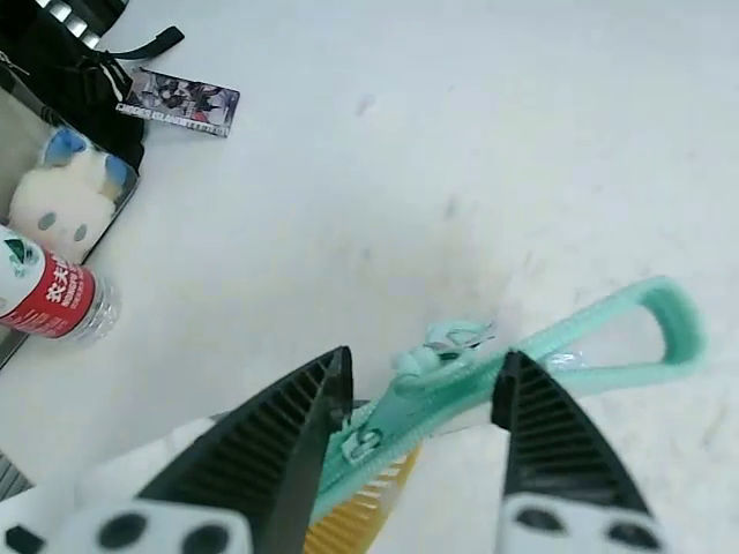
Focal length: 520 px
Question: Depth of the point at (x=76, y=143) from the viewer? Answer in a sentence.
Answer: The distance from the camera to the point at (x=76, y=143) is 42.1 cm.

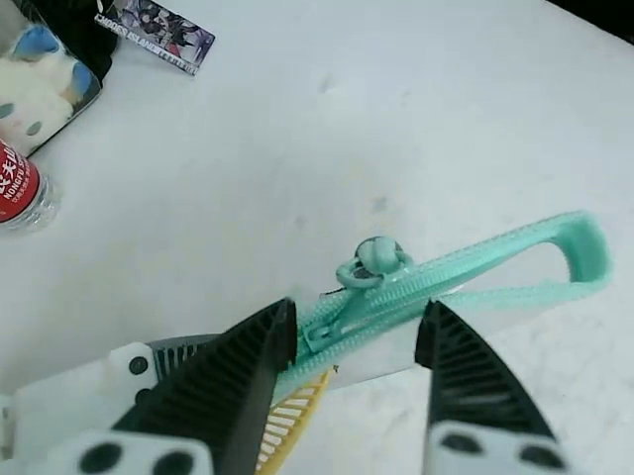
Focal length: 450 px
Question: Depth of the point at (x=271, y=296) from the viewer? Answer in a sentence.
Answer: The distance from the camera to the point at (x=271, y=296) is 35.6 cm.

